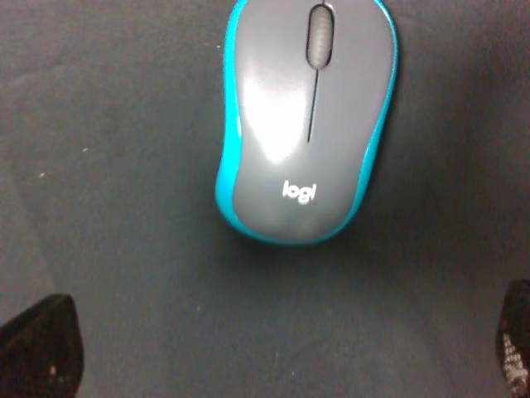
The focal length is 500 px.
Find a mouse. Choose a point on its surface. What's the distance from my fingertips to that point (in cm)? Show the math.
Where the fingertips would meet: at (282, 324), depth ≈ 12.4 cm
Mouse: at (310, 65), depth ≈ 16.6 cm
Forward = object depth - fingertip depth = 16.6 - 12.4 = 4.2 cm
Right of the fingertips ≈ 1.0 cm
Down from the fingertips ≈ -7.5 cm
Distance = sqrt(forward^2 + right^2 + down^2) = sqrt(4.2^2 + 1.0^2 + (-7.5)^2) = 8.7 cm
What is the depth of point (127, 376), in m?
0.115
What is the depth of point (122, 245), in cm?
22.2
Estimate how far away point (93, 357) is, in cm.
9.6
